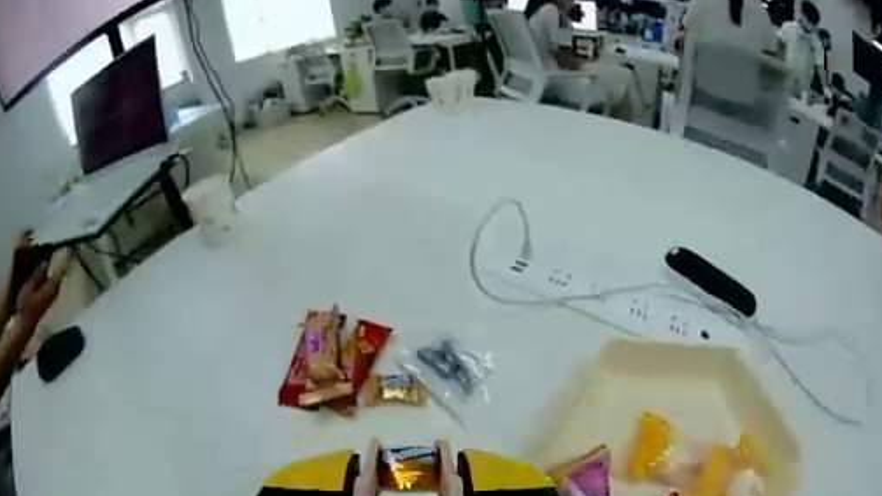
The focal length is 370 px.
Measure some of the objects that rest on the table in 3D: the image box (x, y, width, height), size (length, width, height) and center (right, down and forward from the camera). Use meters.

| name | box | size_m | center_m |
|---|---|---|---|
| clear plastic packet | [395, 337, 98, 87] | [0.081, 0.049, 0.015] | [0.004, 0.088, 0.271] |
| red snack packet | [326, 319, 67, 96] | [0.080, 0.029, 0.017] | [-0.064, 0.092, 0.275] |

